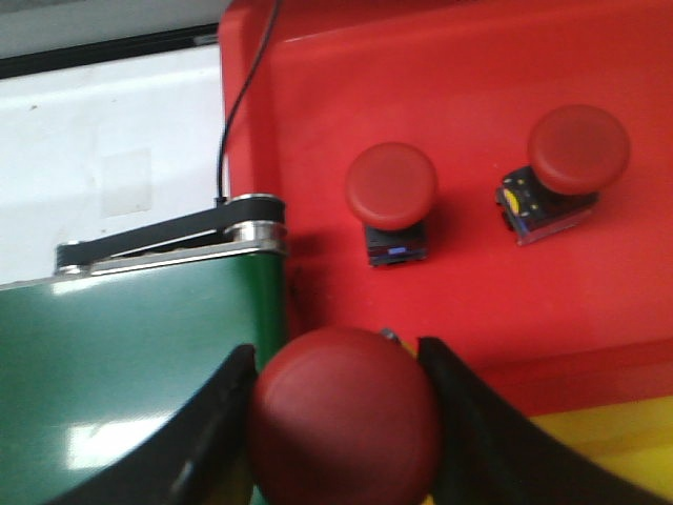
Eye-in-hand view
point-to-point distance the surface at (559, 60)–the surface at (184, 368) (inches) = 10.4
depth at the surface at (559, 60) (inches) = 11.9
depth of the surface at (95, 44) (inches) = 13.6
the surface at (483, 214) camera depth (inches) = 11.0
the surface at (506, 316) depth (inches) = 10.3
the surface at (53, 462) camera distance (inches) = 7.8
